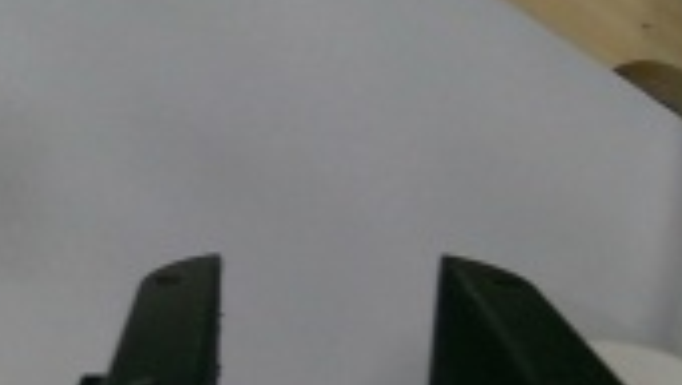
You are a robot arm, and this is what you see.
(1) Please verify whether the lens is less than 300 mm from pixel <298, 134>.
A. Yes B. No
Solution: A. Yes
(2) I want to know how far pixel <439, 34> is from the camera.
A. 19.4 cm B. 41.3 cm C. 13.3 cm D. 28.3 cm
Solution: D. 28.3 cm
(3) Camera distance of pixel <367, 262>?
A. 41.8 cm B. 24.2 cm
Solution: B. 24.2 cm
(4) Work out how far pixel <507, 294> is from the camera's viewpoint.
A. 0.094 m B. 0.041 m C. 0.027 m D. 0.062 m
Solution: A. 0.094 m
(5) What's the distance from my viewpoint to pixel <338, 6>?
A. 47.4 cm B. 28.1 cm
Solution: B. 28.1 cm
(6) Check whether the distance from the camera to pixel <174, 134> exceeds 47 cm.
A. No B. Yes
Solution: A. No
